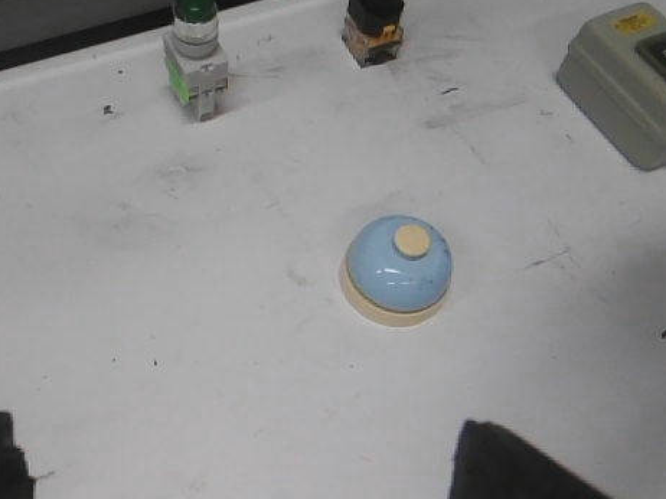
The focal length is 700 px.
In reality, the bell is 60 mm wide.
From the viewpoint of this photo, the bell is 380 mm away.
